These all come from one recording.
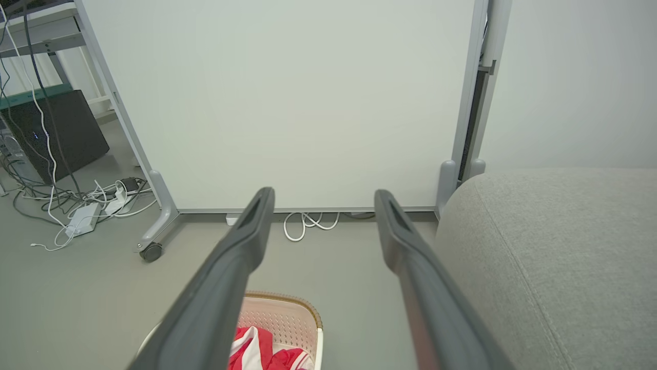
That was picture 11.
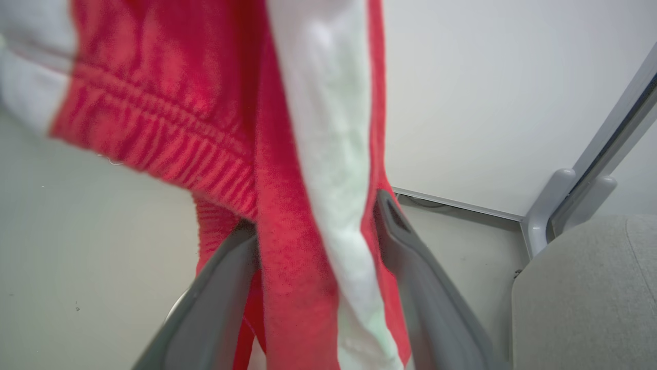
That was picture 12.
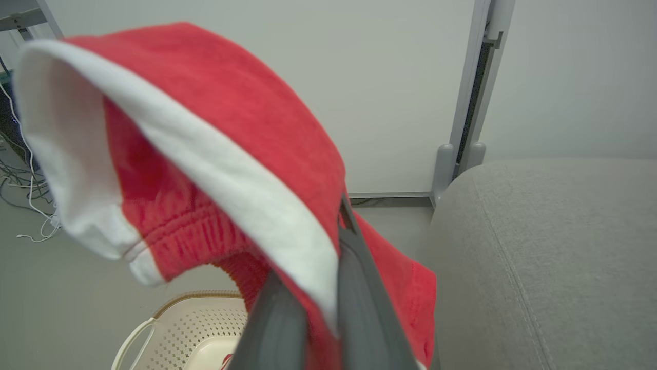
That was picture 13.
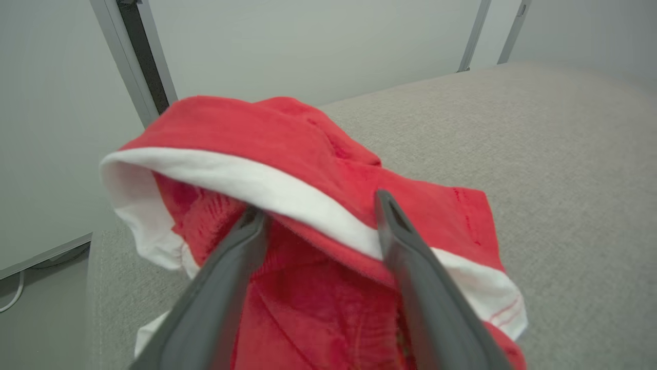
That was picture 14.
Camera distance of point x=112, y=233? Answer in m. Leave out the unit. 0.21
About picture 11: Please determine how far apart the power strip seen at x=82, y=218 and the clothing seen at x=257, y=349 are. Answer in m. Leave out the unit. 1.08
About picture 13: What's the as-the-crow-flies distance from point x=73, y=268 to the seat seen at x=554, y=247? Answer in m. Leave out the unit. 1.18
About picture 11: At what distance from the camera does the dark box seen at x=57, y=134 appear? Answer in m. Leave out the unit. 1.38
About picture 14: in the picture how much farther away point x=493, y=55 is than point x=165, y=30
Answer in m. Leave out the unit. 0.52
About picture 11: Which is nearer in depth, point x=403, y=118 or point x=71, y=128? point x=403, y=118
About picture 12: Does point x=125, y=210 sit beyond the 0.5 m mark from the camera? yes
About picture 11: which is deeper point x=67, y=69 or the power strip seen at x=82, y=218 point x=67, y=69
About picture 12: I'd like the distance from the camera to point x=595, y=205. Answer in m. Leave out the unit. 0.54
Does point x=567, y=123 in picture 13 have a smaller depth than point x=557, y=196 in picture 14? no
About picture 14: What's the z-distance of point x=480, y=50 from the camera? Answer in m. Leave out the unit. 0.98
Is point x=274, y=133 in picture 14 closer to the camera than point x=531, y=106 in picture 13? yes
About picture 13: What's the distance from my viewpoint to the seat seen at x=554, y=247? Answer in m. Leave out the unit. 0.25
